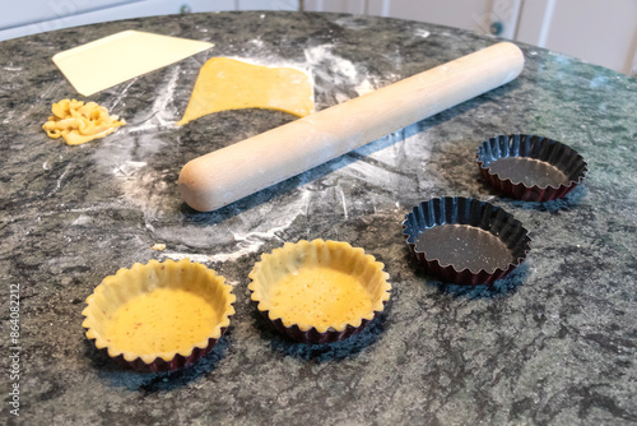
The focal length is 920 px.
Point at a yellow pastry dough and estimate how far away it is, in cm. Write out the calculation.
Location: (249, 89)
Edges: (193, 91), (312, 89)
Size in the image = √((312 - 193)² + (91 - 89)²) = 119 px
Physical size ≈ 11.7 cm
Depth = focal length × physical size / size in the image = 920 × 11.7 / 119 = 90.5 cm
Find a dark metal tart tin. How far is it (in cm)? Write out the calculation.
Location: (465, 240)
Edges: (403, 226), (528, 251)
Size in the image = √((528 - 403)² + (251 - 226)²) = 127 px
Physical size ≈ 9.8 cm
Depth = focal length × physical size / size in the image = 920 × 9.8 / 127 = 71.0 cm
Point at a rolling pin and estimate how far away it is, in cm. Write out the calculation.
Location: (342, 129)
Edges: (181, 193), (522, 55)
Size in the image = √((522 - 181)² + (193 - 55)²) = 368 px
Physical size ≈ 31.3 cm
Depth = focal length × physical size / size in the image = 920 × 31.3 / 368 = 78.2 cm
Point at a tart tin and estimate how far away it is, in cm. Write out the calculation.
Location: (159, 314)
Edges: (84, 327), (233, 301)
Size in the image = √((233 - 84)² + (327 - 301)²) = 151 px
Physical size ≈ 10.4 cm
Depth = focal length × physical size / size in the image = 920 × 10.4 / 151 = 63.4 cm
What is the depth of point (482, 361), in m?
0.620
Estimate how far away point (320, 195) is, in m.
0.766
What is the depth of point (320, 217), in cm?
73.9
